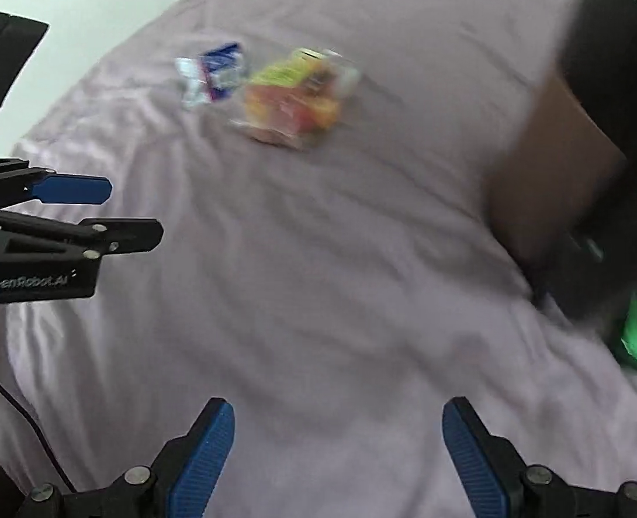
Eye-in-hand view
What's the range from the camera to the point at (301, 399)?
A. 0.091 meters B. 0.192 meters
B
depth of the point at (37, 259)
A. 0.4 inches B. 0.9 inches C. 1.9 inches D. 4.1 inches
D
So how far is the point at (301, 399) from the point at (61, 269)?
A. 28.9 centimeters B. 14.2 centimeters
B
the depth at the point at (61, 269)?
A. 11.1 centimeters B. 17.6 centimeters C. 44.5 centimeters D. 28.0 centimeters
A
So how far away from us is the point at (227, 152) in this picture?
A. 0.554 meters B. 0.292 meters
B
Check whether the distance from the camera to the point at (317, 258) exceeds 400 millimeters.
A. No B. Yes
A
